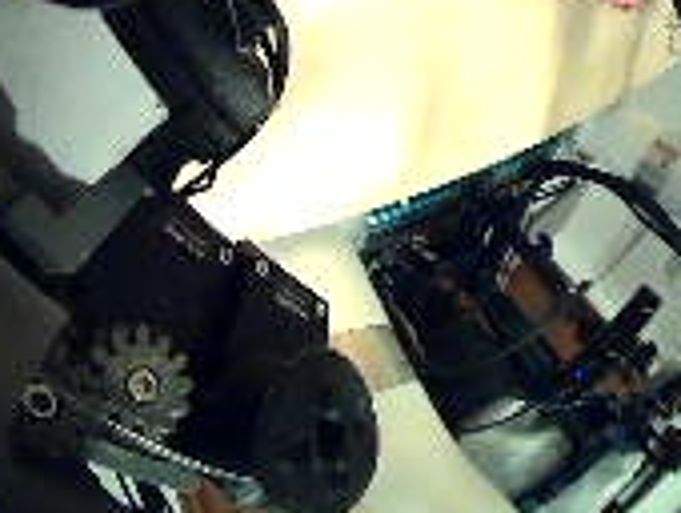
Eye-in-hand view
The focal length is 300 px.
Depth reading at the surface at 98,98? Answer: Approximately 10.2 cm
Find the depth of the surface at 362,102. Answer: Approximately 14.9 cm
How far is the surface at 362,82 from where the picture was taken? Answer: Approximately 13.7 cm
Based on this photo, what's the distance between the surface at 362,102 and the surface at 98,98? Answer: Approximately 13.5 cm
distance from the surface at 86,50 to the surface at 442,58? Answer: Approximately 18.3 cm
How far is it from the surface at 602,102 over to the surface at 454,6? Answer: Approximately 31.1 cm
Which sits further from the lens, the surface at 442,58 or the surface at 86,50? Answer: The surface at 442,58
